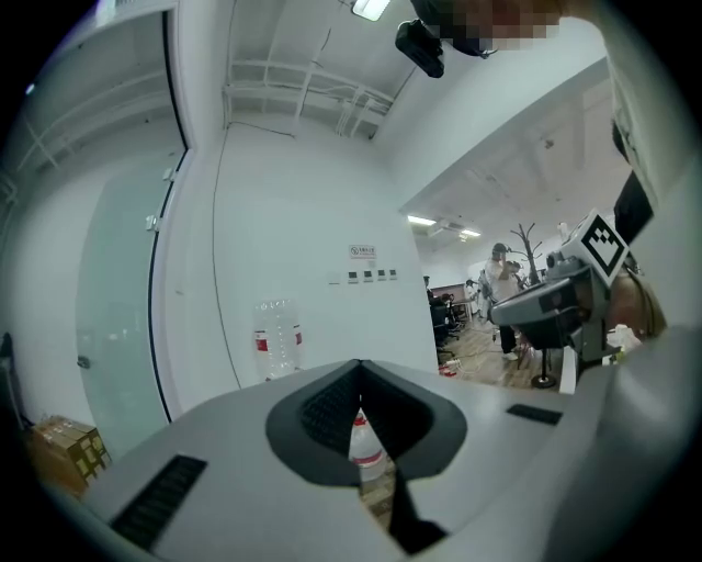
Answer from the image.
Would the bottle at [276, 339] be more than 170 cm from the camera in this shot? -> No
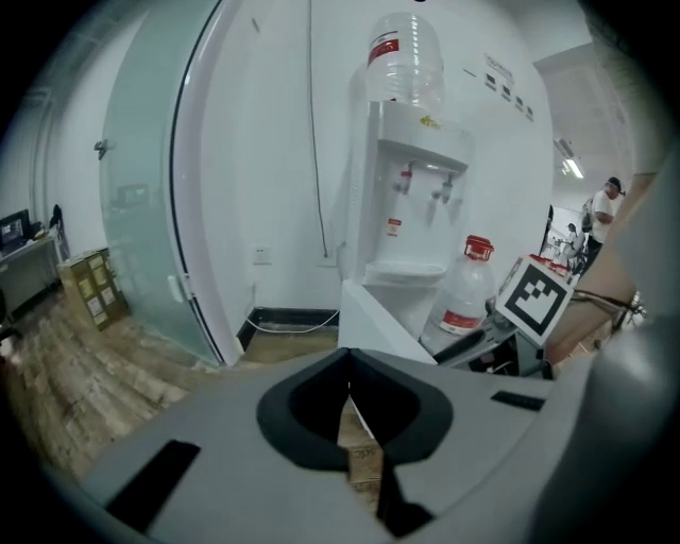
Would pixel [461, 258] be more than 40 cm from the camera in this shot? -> Yes
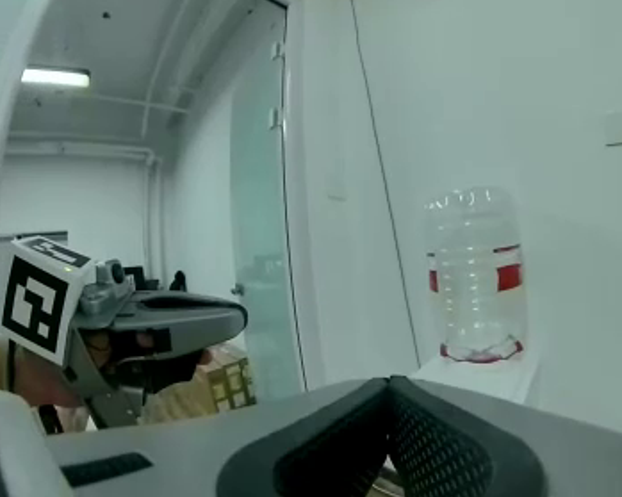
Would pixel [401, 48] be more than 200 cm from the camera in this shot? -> No
